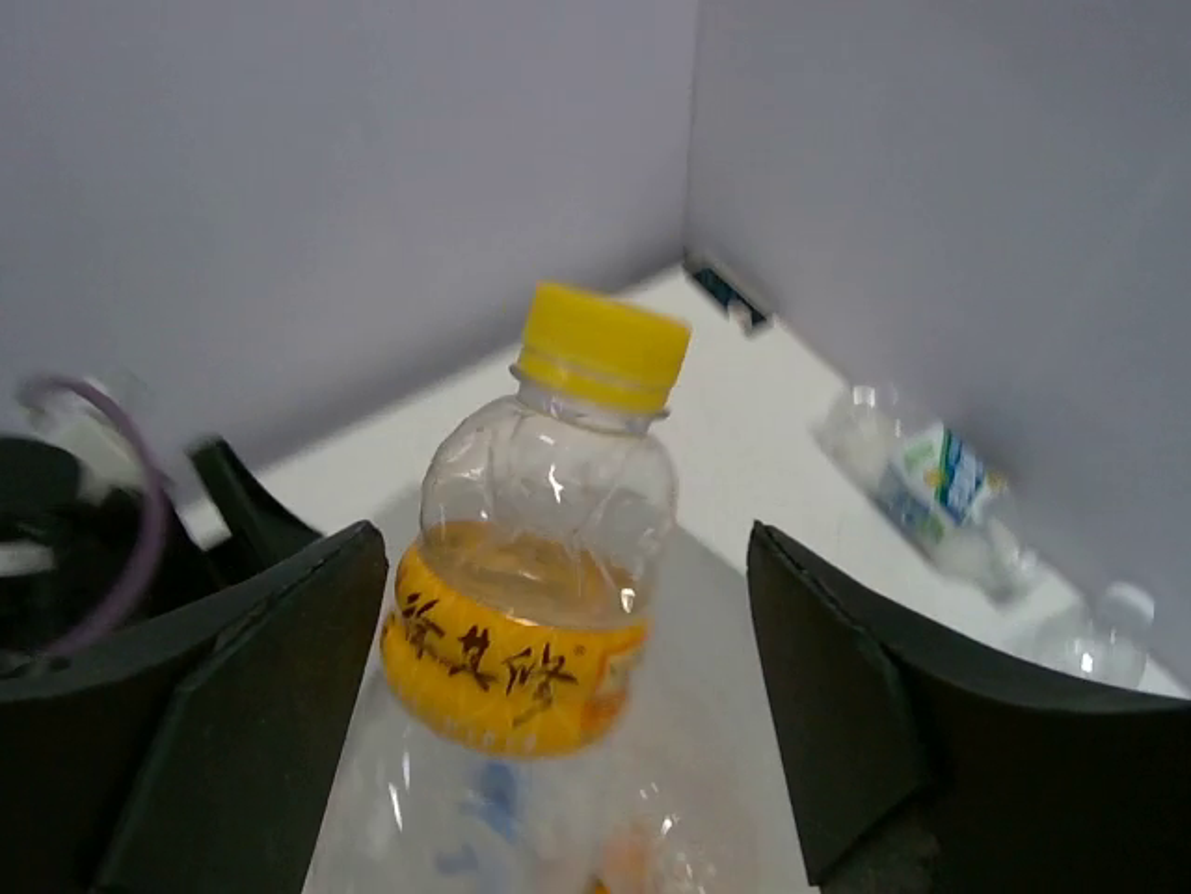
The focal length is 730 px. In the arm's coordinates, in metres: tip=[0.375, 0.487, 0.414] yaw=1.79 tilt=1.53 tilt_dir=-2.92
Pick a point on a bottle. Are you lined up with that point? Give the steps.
Bottle: at (544, 669)
Going straight down, the gripper lands at: (565, 539)
Offset right in the picture ≈ -0.002 m
Offset up in the picture ≈ -0.029 m
Picture right, in the arm's axes = (cos(yaw), sin(yaw)) = (cos(1.79), sin(1.79)) = (-0.217, 0.976)
Picture up, in the arm's axes = (-sin(yaw), cos(yaw)) = (-0.976, -0.217)
Move = offset right × picture right + offset up × picture up = -0.002 × (-0.217, 0.976) + (-0.029) × (-0.976, -0.217) = (0.029, 0.004) m
Goal = tip + move = (0.375, 0.487) + (0.029, 0.004) = (0.404, 0.491) m
Distance to move = √(0.029² + 0.004²) = 0.029 m
Lined up (within 0.02 m)? 0.029 ≥ 0.02, so no
